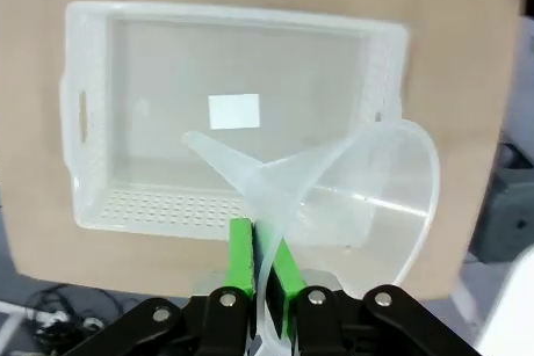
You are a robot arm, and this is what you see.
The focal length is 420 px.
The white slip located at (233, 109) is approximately 3 centimetres in width.
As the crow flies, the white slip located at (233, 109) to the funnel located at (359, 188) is 26 centimetres.
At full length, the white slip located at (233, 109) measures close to 5 centimetres.
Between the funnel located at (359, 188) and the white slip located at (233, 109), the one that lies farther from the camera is the white slip.
